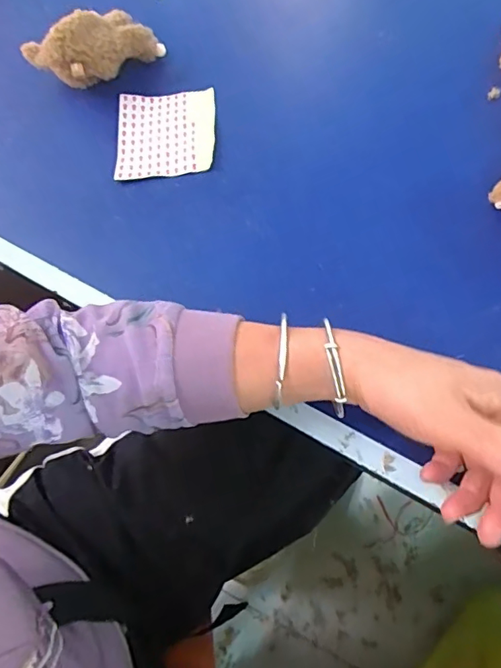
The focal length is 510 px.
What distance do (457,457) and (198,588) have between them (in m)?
0.310

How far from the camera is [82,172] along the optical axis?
0.516 meters

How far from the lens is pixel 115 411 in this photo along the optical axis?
0.354m

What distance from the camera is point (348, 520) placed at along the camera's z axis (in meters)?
0.834

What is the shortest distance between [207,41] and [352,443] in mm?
501

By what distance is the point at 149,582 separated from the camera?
18.82 inches

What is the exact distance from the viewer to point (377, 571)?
800mm

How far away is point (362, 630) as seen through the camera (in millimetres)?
769

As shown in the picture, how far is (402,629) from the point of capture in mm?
759

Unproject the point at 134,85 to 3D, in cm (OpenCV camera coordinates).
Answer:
(-11.8, -27.1, 55.3)

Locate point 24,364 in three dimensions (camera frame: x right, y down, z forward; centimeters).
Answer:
(-13.3, 1.7, 33.3)

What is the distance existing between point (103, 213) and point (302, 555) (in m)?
0.613

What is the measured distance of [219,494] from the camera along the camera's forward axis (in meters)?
0.466

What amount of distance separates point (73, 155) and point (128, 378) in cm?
29.1

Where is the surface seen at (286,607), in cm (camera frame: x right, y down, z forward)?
(6.6, 41.2, 79.4)

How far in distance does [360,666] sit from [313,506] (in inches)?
16.11

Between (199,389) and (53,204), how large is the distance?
0.281 meters

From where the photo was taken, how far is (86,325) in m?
0.361
